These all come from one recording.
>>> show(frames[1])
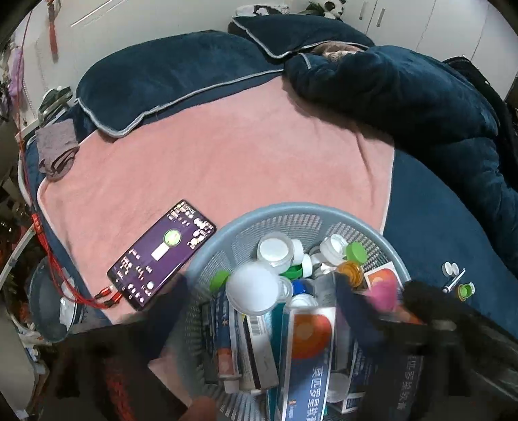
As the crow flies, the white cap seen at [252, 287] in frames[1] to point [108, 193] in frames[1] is 27.5 cm.
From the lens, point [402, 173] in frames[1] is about 44.0 cm away.
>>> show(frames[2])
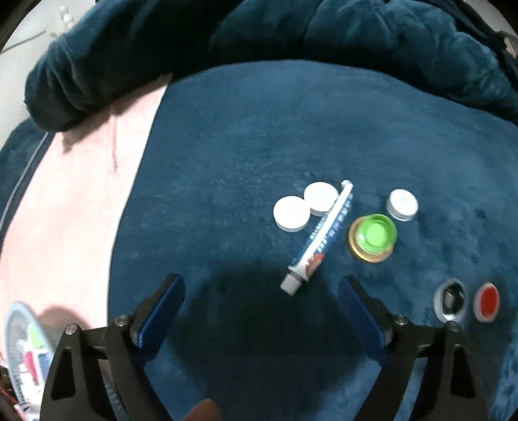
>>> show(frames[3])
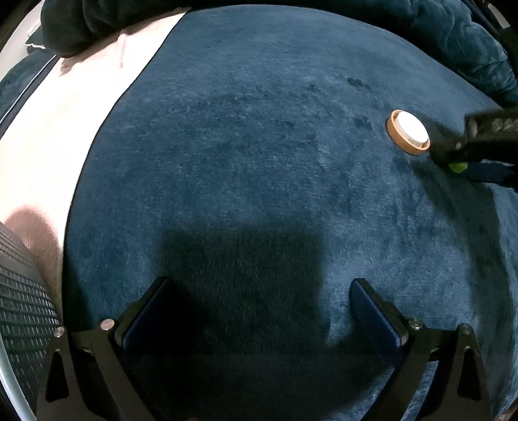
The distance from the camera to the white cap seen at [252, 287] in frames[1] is 16.4 cm.
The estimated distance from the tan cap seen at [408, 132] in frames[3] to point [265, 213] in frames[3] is 12.1 cm.
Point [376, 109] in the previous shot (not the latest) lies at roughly 23.8 cm from the camera.
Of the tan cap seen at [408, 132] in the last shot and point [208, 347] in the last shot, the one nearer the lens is point [208, 347] in the last shot.
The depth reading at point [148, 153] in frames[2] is 25.2 cm.
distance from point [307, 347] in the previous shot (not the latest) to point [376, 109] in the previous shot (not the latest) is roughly 30.0 cm
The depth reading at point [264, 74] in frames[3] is 15.7 cm.
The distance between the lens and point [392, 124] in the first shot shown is 43.5 cm.
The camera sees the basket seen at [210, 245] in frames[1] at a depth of 18.9 cm.
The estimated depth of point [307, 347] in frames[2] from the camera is 13.0 cm.
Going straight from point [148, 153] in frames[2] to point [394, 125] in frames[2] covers 33.7 cm.
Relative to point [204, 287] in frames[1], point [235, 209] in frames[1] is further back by 11.6 cm.
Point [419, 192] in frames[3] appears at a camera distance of 11.2 cm.
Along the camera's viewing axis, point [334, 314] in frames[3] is 8.8 cm out.
